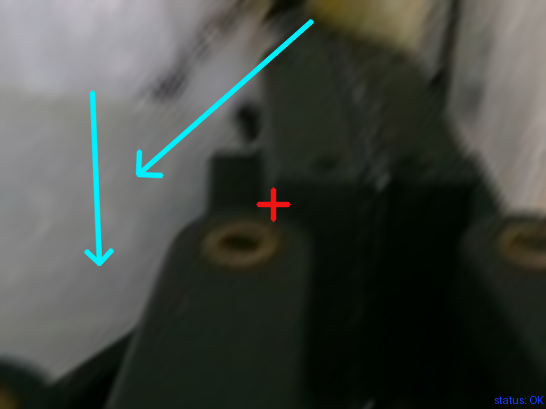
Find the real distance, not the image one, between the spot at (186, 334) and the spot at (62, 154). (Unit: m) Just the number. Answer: 0.049
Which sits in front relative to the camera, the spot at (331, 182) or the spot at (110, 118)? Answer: spot at (331, 182)
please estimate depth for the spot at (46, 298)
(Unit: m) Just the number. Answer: 0.107
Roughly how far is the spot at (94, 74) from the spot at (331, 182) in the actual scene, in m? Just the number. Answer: 0.042
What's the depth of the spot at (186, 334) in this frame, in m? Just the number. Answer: 0.066
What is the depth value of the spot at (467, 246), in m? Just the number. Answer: 0.076
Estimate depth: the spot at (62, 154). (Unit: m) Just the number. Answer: 0.108
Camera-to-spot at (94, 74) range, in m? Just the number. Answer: 0.109
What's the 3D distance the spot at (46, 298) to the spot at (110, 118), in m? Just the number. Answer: 0.024
